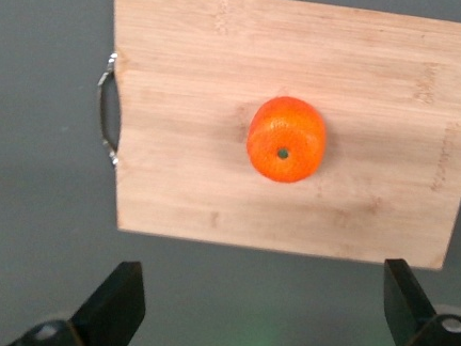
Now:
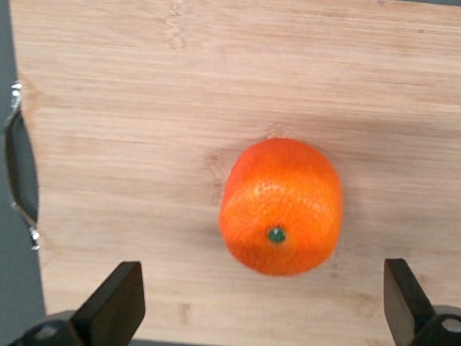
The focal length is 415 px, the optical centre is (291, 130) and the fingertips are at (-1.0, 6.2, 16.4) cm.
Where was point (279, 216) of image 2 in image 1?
[285, 141]
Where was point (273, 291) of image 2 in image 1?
[277, 205]
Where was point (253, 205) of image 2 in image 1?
[269, 134]
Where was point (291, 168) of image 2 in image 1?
[294, 112]
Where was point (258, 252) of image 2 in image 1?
[271, 164]
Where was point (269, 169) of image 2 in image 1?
[280, 112]
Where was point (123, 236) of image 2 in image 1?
[176, 161]
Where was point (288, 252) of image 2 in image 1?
[289, 164]
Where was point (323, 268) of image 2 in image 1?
[312, 189]
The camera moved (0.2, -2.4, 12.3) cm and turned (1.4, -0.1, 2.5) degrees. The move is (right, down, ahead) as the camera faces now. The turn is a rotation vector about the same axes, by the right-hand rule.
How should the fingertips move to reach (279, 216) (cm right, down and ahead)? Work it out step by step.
Match in image 1: (285, 141)
Lens distortion: small
Without the rotation = (285, 141) rotated by (-1.4, 0.1, -2.5) degrees = (286, 151)
Disparity in y = 151 - 216 = -65 px
Pixels from centre = 151 - 130 = 21 px
Depth = (focal length · move down - pixels from centre · move ahead) / disparity = (415 · (-2.4) - 21 · 12.3) / (-65) = (-996 - 258.3) / (-65) = -1254.3 / (-65) = 19.3 cm
Right of the camera = (x - centre x) · depth / focal length = (279 - 291) · 19.3 / 415 = -0.6 cm
Down from the camera = (y - centre y) · depth / focal length = (216 - 130) · 19.3 / 415 = 4.0 cm
Offset = (right, down, depth) - fingertips = (-0.6, 4.0, 19.3) - (-1.0, 6.2, 16.4) = (0.4, -2.2, 2.9) cm
Between the fingers? no
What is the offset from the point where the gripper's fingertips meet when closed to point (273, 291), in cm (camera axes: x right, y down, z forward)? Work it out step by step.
Match in image 1: (277, 205)
Lens distortion: small
Without the rotation = (277, 205) rotated by (-1.4, 0.1, -2.5) degrees = (281, 216)
Disparity in y = 216 - 291 = -75 px
Pixels from centre = 216 - 130 = 86 px
Depth = (focal length · move down - pixels from centre · move ahead) / disparity = (415 · (-2.4) - 86 · 12.3) / (-75) = (-996 - 1057.8) / (-75) = -2053.8 / (-75) = 27.4 cm
Right of the camera = (x - centre x) · depth / focal length = (273 - 291) · 27.4 / 415 = -1.2 cm
Down from the camera = (y - centre y) · depth / focal length = (291 - 130) · 27.4 / 415 = 10.6 cm
Offset = (right, down, depth) - fingertips = (-1.2, 10.6, 27.4) - (-1.0, 6.2, 16.4) = (-0.2, 4.4, 11.0) cm
Between the fingers? no
